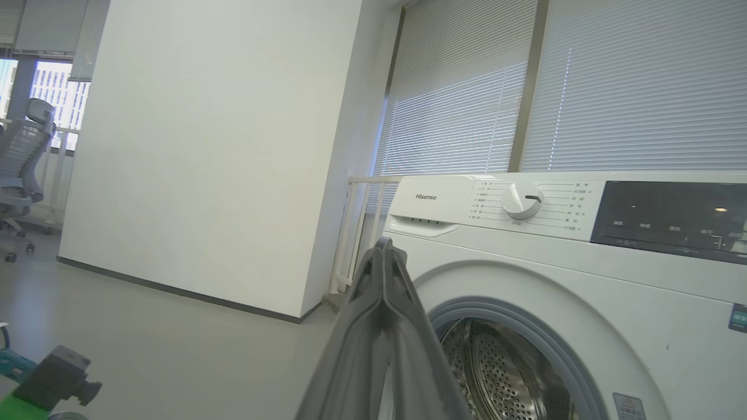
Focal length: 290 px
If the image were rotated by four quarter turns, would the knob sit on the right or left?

Right

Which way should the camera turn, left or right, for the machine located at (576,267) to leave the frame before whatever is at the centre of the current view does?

Left

